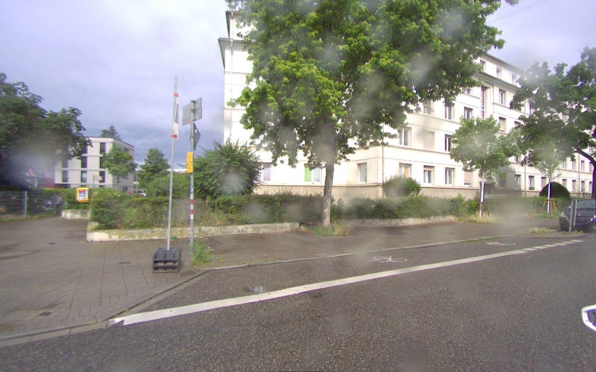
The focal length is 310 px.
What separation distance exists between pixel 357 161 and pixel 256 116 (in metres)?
17.2

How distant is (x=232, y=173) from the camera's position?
46.9 ft

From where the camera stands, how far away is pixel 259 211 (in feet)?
36.1

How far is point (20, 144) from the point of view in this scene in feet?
61.0

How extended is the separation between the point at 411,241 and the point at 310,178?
1791 centimetres

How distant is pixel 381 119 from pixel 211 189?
8.41 m

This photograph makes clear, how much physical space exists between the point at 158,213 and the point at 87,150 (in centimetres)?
6814

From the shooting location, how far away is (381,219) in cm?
1415

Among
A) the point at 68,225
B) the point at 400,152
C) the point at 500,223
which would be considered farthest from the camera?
the point at 400,152

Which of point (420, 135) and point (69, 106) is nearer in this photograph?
point (69, 106)

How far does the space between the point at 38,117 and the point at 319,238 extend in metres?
18.3

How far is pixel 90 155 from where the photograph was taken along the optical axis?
63.9 meters

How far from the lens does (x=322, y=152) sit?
40.1 feet

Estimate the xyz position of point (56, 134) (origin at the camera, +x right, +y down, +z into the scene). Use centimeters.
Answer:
(-1378, -294, 1730)

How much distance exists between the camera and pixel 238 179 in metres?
14.3

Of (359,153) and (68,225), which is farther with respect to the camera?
(359,153)

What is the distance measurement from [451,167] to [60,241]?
99.3 feet

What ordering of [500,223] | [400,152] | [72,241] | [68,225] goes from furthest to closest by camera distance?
1. [400,152]
2. [500,223]
3. [68,225]
4. [72,241]

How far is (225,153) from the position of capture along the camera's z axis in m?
14.3

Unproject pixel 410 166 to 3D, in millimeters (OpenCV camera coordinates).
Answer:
(9464, -1786, 26150)

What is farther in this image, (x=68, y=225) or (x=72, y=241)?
(x=68, y=225)

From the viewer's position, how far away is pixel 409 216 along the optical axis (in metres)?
15.2

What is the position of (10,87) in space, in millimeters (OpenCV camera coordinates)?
(-15898, -5304, 16770)
